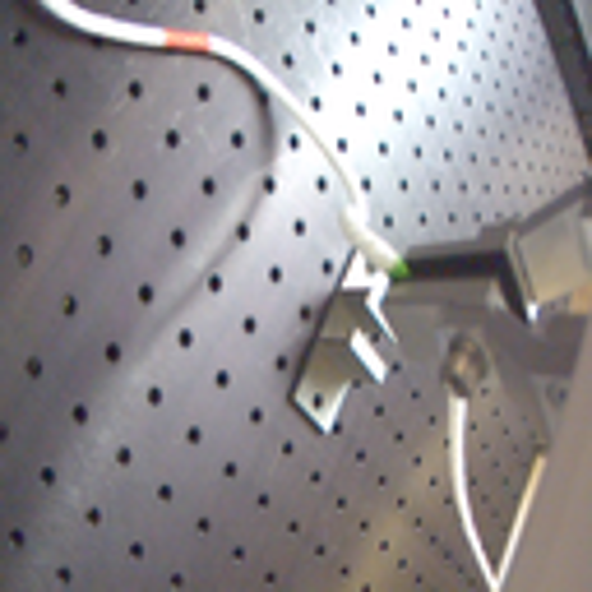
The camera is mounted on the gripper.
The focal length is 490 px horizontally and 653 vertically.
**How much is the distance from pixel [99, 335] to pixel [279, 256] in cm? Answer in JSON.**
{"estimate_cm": 9.7}

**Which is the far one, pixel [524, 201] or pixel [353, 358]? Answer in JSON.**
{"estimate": "pixel [524, 201]"}

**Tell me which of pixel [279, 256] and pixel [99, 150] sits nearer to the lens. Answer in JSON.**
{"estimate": "pixel [99, 150]"}

